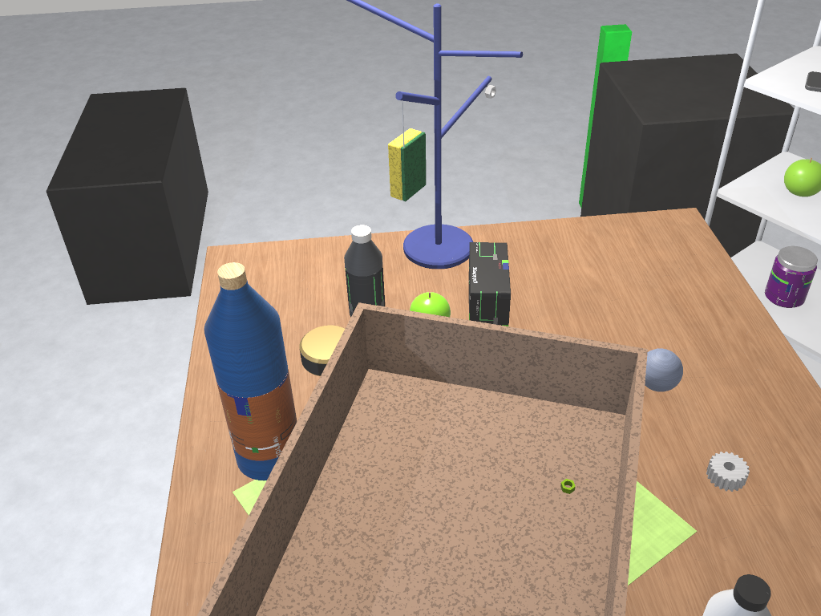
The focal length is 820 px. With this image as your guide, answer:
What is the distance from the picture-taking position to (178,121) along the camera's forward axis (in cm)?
279.7

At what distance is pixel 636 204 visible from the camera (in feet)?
6.97

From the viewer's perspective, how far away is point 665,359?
113.9 centimetres

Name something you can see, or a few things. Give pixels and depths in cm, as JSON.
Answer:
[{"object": "nut", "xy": [566, 488], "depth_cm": 103.3}, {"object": "gear", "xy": [727, 471], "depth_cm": 103.7}]

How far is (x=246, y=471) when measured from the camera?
1.07 meters

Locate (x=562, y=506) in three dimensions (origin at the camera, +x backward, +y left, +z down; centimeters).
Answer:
(-102.3, -19.0, 24.9)

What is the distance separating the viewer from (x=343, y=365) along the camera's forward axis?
1096 mm

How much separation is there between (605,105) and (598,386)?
133.7cm

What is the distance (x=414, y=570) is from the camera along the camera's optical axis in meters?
0.96

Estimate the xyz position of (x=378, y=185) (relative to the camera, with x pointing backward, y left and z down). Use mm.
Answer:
(-3284, 127, -492)

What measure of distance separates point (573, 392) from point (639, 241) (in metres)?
0.44

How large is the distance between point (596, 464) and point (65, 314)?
214.9 centimetres

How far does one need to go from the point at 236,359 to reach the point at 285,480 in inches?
5.98

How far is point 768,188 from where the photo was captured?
1769 mm

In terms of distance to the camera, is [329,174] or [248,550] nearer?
[248,550]

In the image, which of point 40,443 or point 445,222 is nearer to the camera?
point 40,443

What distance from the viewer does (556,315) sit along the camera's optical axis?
1.31m

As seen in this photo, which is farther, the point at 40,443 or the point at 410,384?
the point at 40,443
